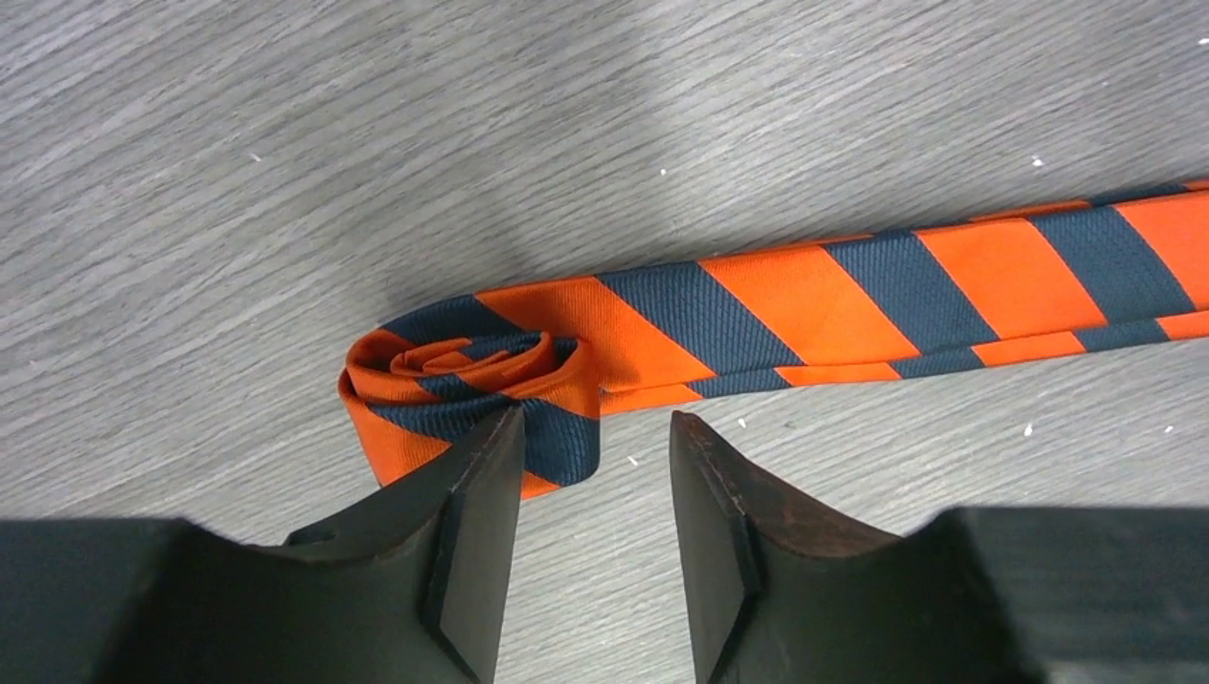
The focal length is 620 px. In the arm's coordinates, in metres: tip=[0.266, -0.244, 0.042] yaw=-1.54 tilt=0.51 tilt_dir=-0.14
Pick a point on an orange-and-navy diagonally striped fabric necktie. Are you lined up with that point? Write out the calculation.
Orange-and-navy diagonally striped fabric necktie: at (1077, 277)
Where the gripper would land: (591, 418)
Offset right in the picture ~ 0.131 m
Offset up in the picture ~ 0.029 m
Picture right, in the arm's axes = (cos(yaw), sin(yaw)) = (cos(-1.54), sin(-1.54)) = (0.031, -1.000)
Picture up, in the arm's axes = (-sin(yaw), cos(yaw)) = (1.000, 0.031)
Move = offset right * picture right + offset up * picture up = 0.131 * (0.031, -1.000) + 0.029 * (1.000, 0.031) = (0.033, -0.130) m
New position = tip + move = (0.266, -0.244) + (0.033, -0.130) = (0.299, -0.374) m
Distance to move = sqrt(0.033**2 + (-0.130)**2) = 0.134 m
Lined up (within 0.02 m)? 0.134 >= 0.02, so no
